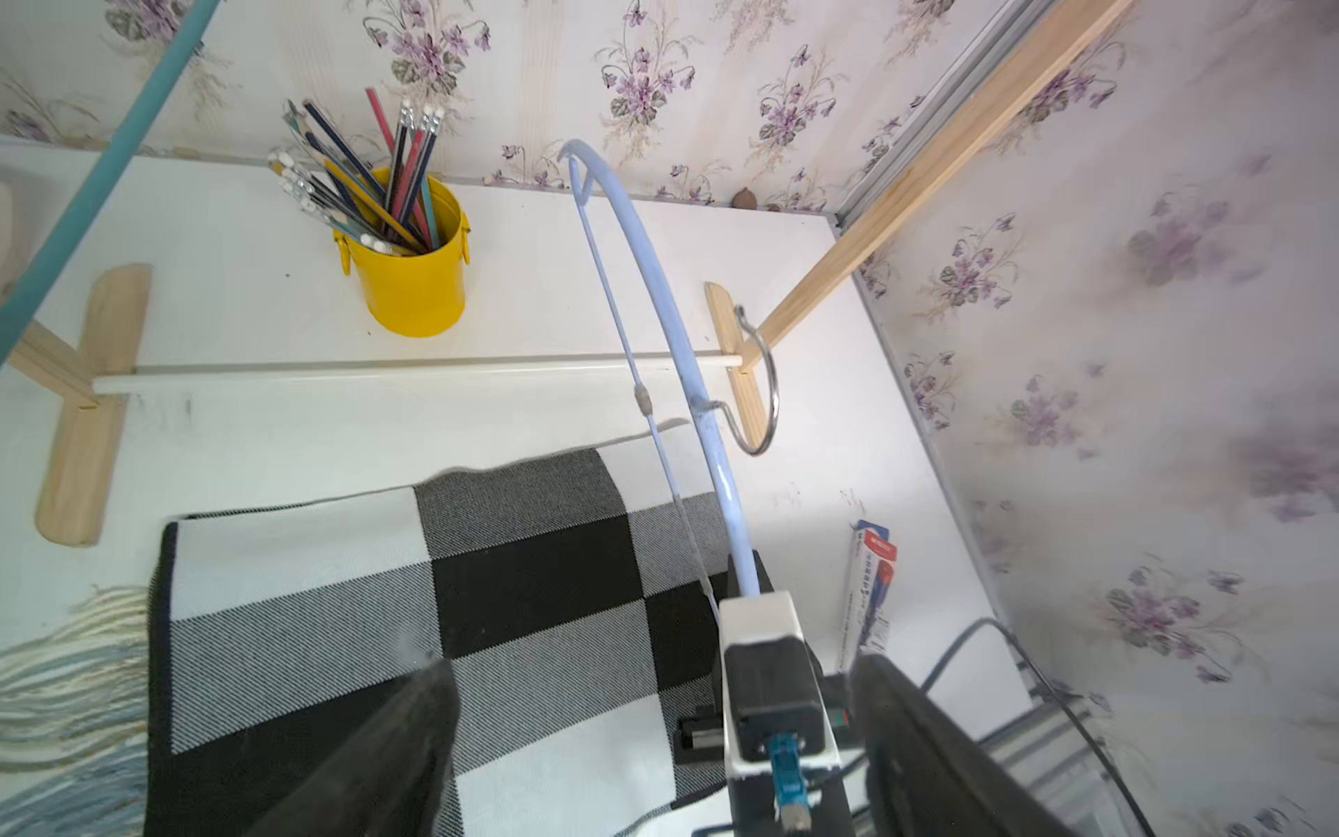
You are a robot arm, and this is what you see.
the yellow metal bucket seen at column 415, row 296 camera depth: 42.6cm
